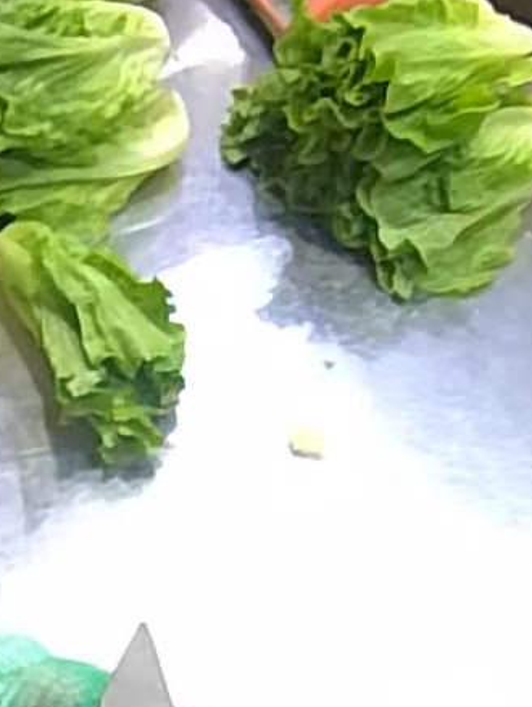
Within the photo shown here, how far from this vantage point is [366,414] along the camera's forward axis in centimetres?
63.2

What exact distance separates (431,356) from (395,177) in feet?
0.383

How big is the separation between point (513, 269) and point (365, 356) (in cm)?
14.2

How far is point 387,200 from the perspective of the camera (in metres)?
0.700

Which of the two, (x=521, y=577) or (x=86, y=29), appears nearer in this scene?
(x=521, y=577)

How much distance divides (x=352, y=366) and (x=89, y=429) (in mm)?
174

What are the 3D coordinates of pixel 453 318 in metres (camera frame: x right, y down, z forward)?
(0.121, -0.023, 0.698)

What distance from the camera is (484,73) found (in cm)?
70.7

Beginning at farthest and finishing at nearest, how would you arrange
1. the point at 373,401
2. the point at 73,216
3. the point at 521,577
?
the point at 73,216 > the point at 373,401 > the point at 521,577

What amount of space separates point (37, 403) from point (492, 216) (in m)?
0.329

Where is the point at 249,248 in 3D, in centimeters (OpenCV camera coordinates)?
(-1.2, -7.1, 73.6)

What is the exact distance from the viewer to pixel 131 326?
0.594 m

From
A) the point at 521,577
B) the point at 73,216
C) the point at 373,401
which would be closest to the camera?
the point at 521,577

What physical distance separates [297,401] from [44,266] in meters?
0.166

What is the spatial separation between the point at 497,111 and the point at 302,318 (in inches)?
7.50

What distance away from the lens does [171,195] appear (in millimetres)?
764

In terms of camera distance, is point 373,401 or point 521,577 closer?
point 521,577

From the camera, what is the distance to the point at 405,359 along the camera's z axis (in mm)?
667

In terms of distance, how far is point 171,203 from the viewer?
2.493 feet

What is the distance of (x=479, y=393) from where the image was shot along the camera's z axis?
652mm

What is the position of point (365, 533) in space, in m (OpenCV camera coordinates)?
(0.054, 0.099, 0.589)

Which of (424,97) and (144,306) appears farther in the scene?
(424,97)

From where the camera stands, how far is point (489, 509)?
0.598 meters
